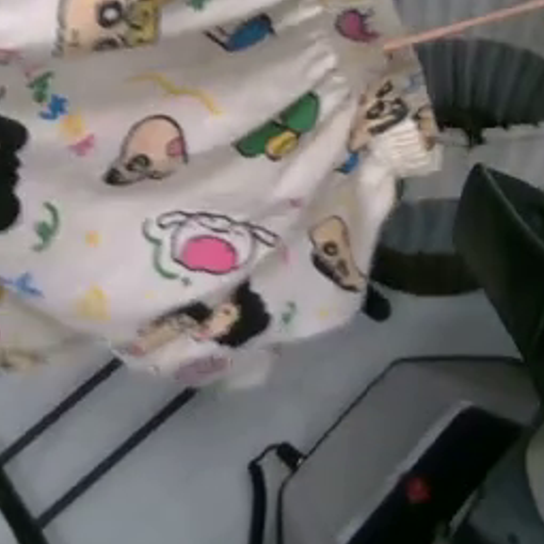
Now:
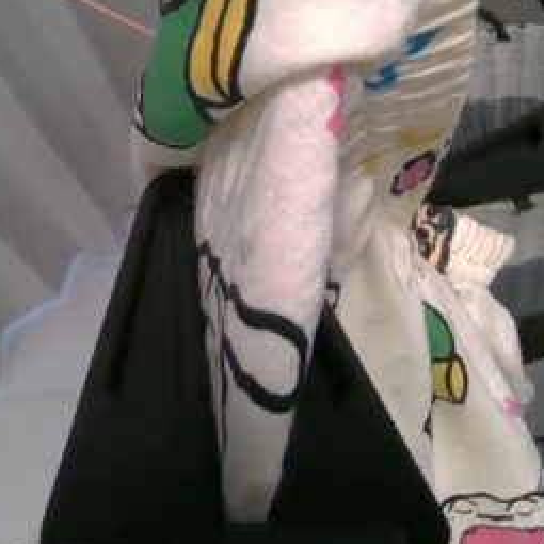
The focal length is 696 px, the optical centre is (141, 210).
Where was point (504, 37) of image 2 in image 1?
out of view
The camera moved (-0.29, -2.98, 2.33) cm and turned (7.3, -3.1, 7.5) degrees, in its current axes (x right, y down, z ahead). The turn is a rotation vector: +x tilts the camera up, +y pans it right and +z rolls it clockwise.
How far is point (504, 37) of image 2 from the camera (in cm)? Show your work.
Same point in image 1: out of view, so can't triangulate
Depth by eye ≈ 100.3 cm
